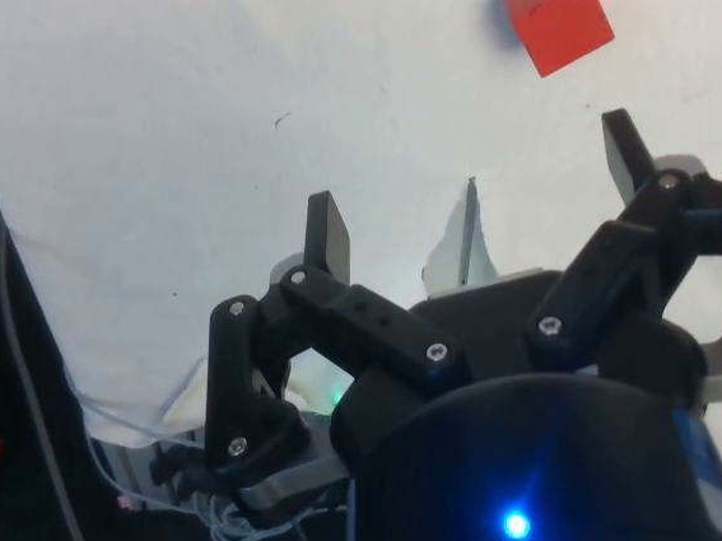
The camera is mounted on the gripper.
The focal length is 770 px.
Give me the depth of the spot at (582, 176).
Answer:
Depth: 61.3 centimeters.
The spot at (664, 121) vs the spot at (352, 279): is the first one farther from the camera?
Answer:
No.
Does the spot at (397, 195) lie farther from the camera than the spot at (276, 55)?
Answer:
Yes.
